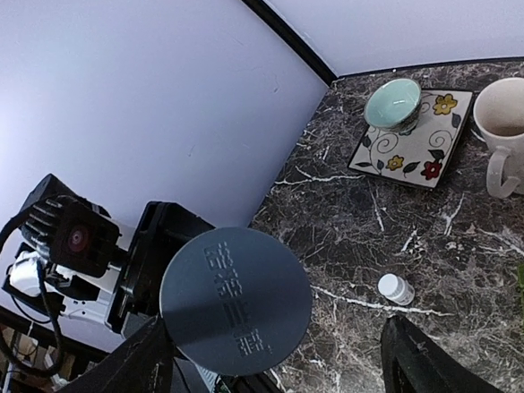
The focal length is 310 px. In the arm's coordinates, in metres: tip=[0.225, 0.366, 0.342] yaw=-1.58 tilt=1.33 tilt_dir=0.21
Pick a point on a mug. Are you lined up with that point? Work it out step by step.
Mug: at (511, 108)
Going straight down, the gripper lands at: (278, 334)
Error right in the image ≈ 0.187 m
Error up in the image ≈ 0.245 m
Image right, in the arm's axes = (cos(yaw), sin(yaw)) = (cos(-1.58), sin(-1.58)) = (-0.009, -1.000)
Image up, in the arm's axes = (-sin(yaw), cos(yaw)) = (1.000, -0.009)
Move = error right · image right + error up · image up = 0.187 · (-0.009, -1.000) + 0.245 · (1.000, -0.009) = (0.243, -0.189) m
New position = tip + move = (0.225, 0.366) + (0.243, -0.189) = (0.468, 0.177) m
Length of the move = √(0.243² + (-0.189)²) = 0.308 m
Lined up (within 0.02 m)? 0.308 ≥ 0.02, so no
